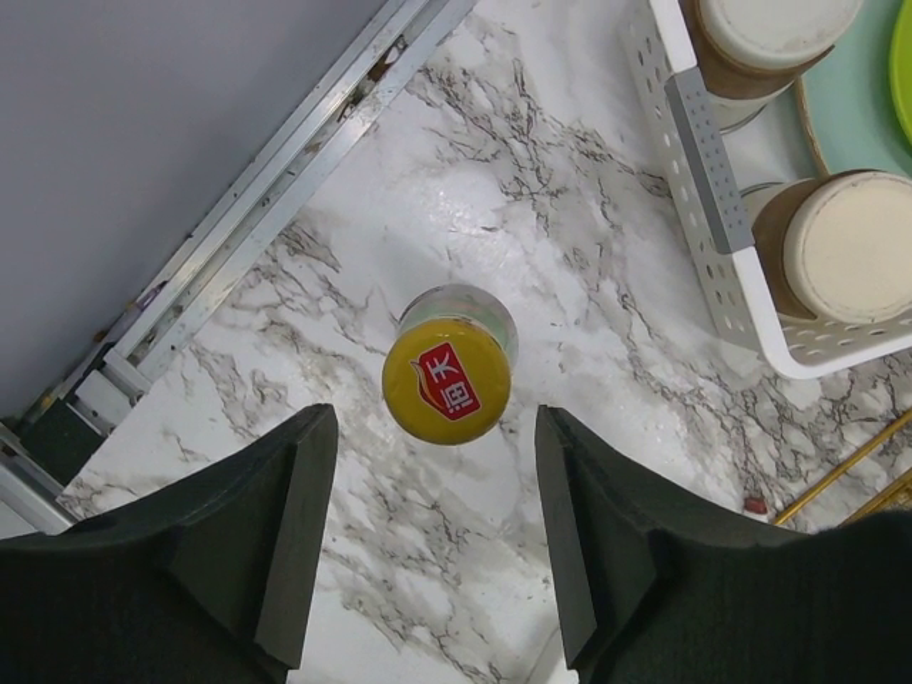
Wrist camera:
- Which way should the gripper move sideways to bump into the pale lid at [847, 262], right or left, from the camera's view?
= right
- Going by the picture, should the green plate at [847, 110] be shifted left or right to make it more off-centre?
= right
